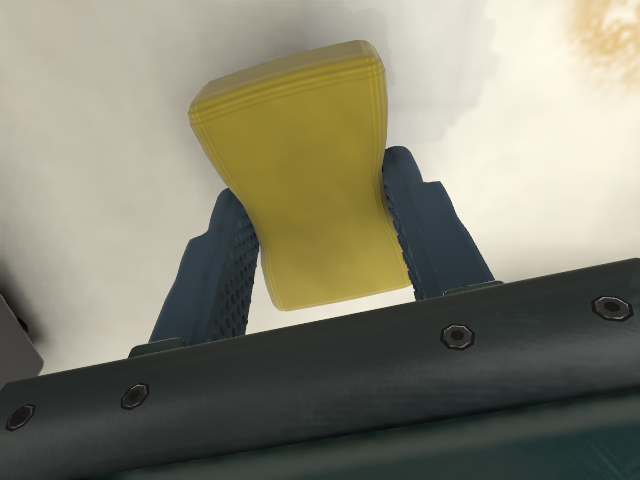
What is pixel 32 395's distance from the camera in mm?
71

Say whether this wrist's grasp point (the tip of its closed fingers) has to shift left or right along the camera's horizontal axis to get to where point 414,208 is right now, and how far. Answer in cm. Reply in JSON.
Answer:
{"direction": "right", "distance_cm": 2.6}

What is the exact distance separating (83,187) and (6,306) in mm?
82

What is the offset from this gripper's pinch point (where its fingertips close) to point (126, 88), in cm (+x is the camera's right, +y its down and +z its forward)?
(-7.8, -4.4, 1.7)

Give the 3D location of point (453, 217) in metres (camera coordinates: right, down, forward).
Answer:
(0.033, -0.006, 0.102)

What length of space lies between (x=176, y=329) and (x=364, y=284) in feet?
0.266

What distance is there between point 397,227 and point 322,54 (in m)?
0.056

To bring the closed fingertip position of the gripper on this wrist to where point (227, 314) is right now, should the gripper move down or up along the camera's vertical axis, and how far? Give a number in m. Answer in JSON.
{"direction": "down", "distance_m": 0.037}

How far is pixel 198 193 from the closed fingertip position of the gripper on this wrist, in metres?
0.073

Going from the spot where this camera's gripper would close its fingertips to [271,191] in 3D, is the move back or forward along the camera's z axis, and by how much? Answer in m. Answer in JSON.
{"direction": "back", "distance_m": 0.019}

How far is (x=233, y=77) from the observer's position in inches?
5.04

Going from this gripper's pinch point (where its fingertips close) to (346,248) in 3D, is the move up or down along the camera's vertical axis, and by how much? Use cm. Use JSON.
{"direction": "down", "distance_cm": 2.1}

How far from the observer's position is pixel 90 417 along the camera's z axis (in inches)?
2.52

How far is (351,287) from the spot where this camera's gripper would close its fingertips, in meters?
0.039

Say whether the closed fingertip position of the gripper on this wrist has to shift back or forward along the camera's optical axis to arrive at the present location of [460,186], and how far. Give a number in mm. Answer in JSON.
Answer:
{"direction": "forward", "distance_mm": 47}

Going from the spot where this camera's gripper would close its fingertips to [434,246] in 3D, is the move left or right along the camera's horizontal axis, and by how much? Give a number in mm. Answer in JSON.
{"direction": "right", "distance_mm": 27}

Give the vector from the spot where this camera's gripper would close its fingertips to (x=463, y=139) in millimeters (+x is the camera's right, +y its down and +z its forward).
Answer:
(65, -27, 33)

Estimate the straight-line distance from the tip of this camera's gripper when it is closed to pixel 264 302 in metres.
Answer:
0.109

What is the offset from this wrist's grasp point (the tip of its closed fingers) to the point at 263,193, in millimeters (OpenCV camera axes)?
(-17, 3, -19)

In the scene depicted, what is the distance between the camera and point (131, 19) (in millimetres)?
154
